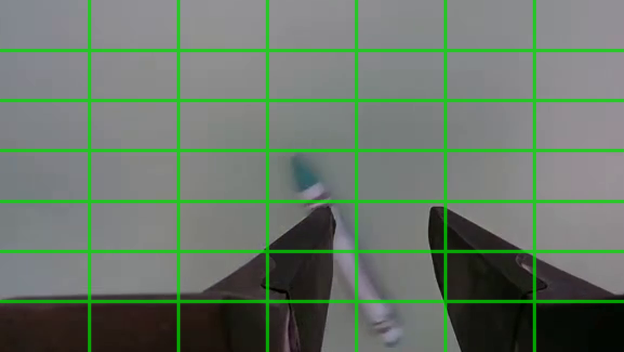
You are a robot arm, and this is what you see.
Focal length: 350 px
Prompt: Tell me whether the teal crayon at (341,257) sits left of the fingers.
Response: yes

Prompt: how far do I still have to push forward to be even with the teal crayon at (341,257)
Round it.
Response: around 1 inch

